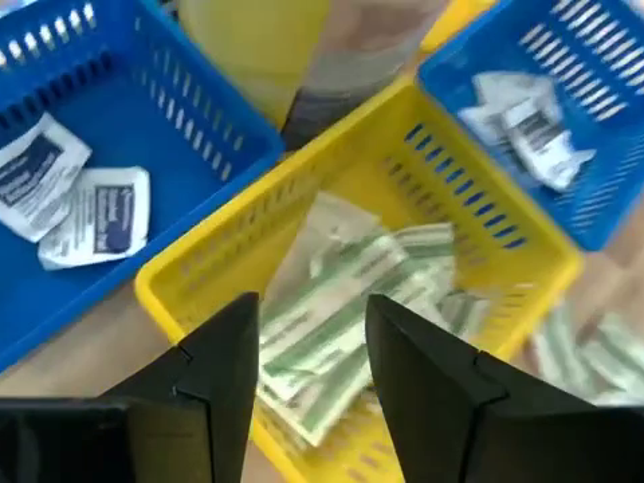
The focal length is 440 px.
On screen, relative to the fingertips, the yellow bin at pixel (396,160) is higher.
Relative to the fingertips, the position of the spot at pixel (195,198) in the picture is higher.
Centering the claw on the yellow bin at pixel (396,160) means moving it 5.0 centimeters to the right and 2.0 centimeters up.
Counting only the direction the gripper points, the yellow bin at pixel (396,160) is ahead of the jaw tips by 12.9 centimeters.
